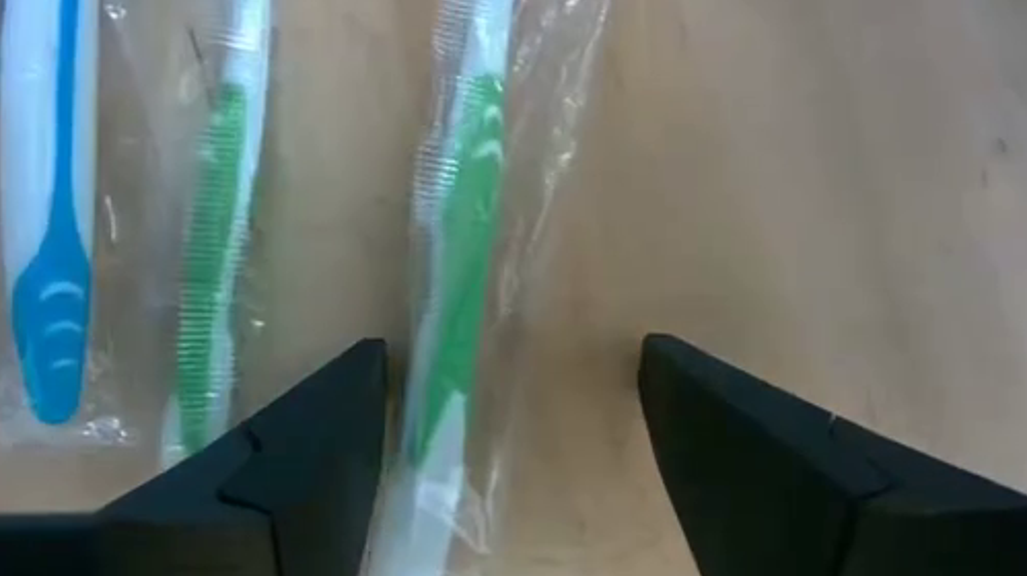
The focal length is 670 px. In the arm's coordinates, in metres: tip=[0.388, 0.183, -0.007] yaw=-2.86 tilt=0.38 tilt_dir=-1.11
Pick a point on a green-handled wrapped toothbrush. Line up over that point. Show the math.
Green-handled wrapped toothbrush: pixel (466, 284)
Where the gripper would land: (528, 371)
Gap right in the image: about -0.009 m
Gap up in the image: about 0.014 m
Image right, in the arm's axes = (cos(yaw), sin(yaw)) = (cos(-2.86), sin(-2.86)) = (-0.961, -0.278)
Image up, in the arm's axes = (-sin(yaw), cos(yaw)) = (0.278, -0.961)
Move = gap right * image right + gap up * image up = -0.009 * (-0.961, -0.278) + 0.014 * (0.278, -0.961) = (0.013, -0.011) m
New position = tip + move = (0.388, 0.183) + (0.013, -0.011) = (0.401, 0.172) m
Distance to move = sqrt(0.013^2 + (-0.011)^2) = 0.017 m
Lined up to begin with (within 0.02 m)? 0.017 < 0.02, so yes
